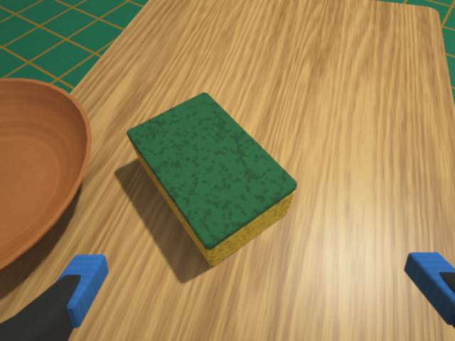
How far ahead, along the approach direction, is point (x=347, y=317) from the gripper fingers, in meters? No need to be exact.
0.04 m.
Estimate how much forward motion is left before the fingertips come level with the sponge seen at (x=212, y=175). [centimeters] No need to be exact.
8 cm.
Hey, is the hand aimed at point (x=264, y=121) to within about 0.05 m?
Yes.
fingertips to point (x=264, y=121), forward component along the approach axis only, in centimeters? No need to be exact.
16 cm.
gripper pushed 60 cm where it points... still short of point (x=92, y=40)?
No.
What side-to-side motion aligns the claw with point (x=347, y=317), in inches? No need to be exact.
Right 2 in.
